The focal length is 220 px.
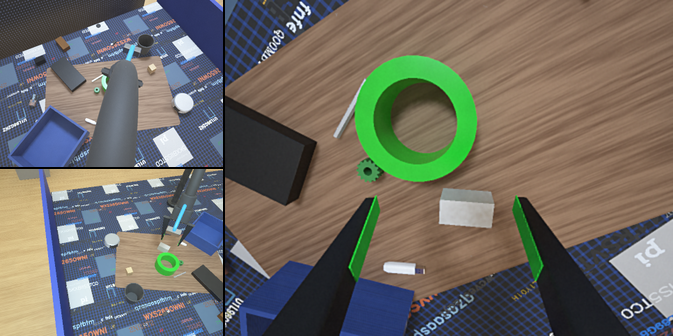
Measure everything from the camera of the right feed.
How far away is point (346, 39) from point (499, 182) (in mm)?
222

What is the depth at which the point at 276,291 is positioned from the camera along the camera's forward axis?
0.881 ft

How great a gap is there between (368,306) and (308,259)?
11.2 cm

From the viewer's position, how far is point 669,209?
0.828ft

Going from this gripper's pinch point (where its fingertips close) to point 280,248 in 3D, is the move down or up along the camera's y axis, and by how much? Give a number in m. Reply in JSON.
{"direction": "down", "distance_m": 0.094}

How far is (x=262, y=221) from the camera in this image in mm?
299

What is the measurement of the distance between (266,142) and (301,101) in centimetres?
5.8

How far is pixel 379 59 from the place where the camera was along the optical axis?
230 mm

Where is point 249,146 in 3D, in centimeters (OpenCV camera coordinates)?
(-21.9, -2.3, 24.4)

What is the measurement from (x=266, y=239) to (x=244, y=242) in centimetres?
3.5

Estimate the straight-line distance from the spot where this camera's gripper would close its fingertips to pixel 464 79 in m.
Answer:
0.157

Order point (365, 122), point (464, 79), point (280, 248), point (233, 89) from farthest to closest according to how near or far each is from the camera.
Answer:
point (280, 248), point (233, 89), point (464, 79), point (365, 122)

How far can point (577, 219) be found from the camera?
265 millimetres

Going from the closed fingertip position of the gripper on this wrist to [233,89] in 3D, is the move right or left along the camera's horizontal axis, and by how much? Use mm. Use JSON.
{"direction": "left", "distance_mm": 242}

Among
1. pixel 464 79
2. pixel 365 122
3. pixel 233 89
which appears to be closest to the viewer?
pixel 365 122

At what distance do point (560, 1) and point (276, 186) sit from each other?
0.352 meters

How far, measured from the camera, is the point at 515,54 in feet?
0.720

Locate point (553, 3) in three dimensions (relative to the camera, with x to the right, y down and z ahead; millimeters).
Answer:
(96, -151, 205)

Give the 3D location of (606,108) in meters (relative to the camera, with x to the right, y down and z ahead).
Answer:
(0.161, -0.061, 0.227)

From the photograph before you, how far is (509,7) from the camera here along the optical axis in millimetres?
209

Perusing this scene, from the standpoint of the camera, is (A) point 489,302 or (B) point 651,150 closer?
(B) point 651,150

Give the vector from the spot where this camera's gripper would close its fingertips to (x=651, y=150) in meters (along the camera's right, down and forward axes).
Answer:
(0.216, -0.037, 0.116)

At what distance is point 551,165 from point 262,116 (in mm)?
331

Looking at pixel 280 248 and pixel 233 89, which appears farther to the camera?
pixel 280 248

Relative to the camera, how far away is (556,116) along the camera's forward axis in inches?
9.17

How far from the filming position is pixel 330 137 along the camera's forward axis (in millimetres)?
258

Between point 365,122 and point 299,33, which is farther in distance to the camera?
point 299,33
